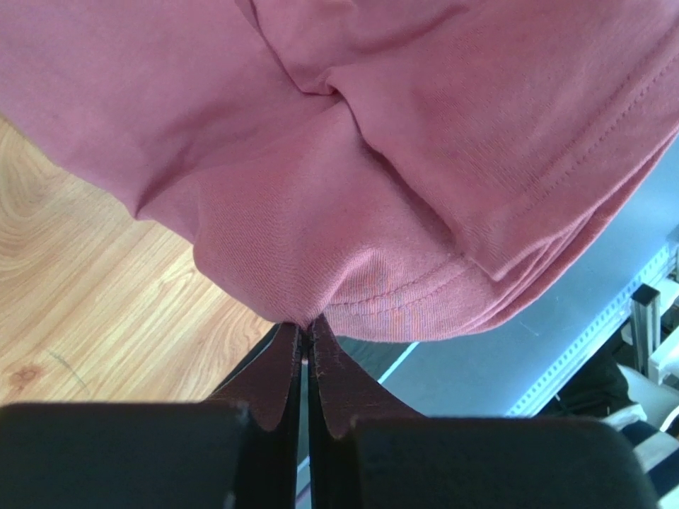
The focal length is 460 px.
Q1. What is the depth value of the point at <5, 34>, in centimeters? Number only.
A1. 15.2

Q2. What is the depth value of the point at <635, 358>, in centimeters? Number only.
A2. 95.2

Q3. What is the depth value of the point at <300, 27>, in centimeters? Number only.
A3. 18.9

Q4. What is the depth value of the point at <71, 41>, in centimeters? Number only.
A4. 16.2

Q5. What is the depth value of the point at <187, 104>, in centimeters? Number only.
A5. 18.8

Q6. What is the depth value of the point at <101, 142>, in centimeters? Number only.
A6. 18.1

